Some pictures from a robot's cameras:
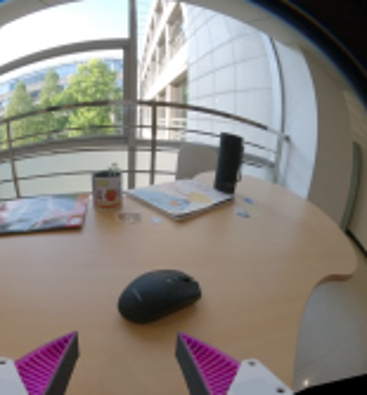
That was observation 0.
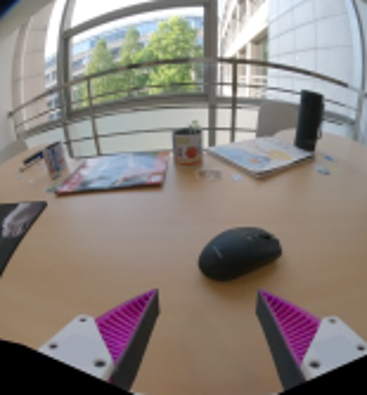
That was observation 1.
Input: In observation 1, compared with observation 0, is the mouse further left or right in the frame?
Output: right
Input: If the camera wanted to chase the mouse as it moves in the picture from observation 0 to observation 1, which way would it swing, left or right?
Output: right
